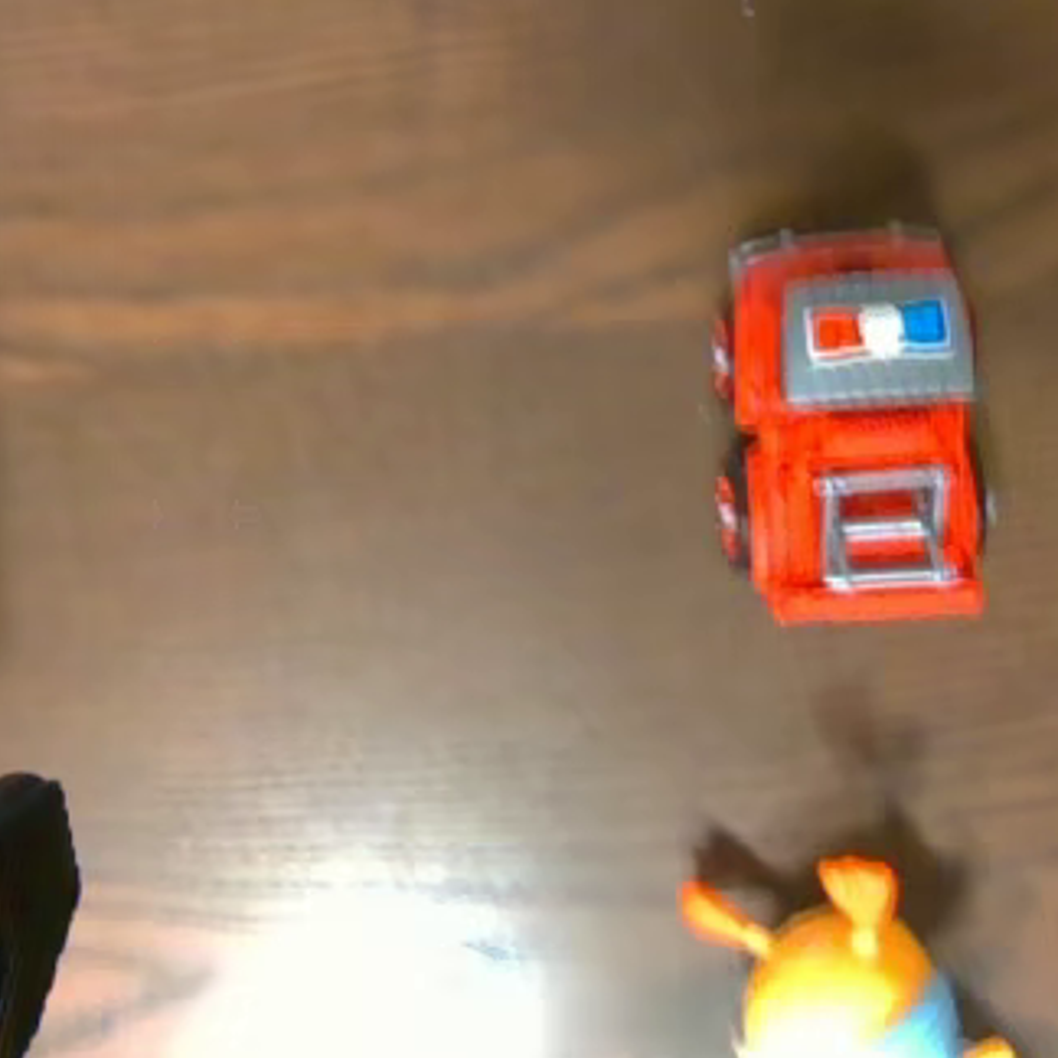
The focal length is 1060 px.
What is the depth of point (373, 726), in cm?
30.7
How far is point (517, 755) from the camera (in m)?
0.302
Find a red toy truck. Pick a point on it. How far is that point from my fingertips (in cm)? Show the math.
Where the fingertips would meet: at (559, 874), depth ≈ 9.5 cm
Red toy truck: at (850, 494), depth ≈ 24.7 cm
Forward = object depth - fingertip depth = 24.7 - 9.5 = 15.2 cm
Right of the fingertips ≈ 6.8 cm
Down from the fingertips ≈ -3.3 cm
Total distance = sqrt(forward^2 + right^2 + down^2) = sqrt(15.2^2 + 6.8^2 + (-3.3)^2) = 17.0 cm
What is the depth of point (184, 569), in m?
0.315
